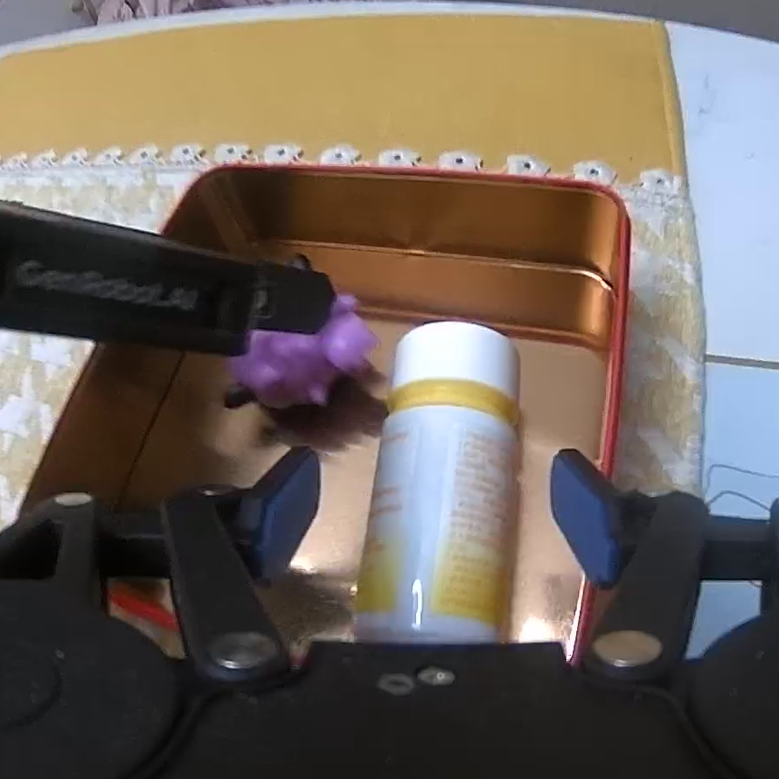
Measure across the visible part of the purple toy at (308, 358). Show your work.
Physical size ≈ 5.1 cm
Edge pixels: (245, 387), (372, 331)
Size in pixels = √((372 − 245)² + (387 − 331)²) = 139 px
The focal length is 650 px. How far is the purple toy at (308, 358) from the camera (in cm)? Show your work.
Depth = focal length × physical size ÷ size in pixels = 650 × 5.1 ÷ 139 = 23.8 cm
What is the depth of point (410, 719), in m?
0.049
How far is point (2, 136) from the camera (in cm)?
45.6
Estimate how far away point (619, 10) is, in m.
1.081
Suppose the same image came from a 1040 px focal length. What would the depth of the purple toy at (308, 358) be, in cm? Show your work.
Depth = focal length × physical size ÷ size in pixels = 1040 × 5.1 ÷ 139 = 38.2 cm
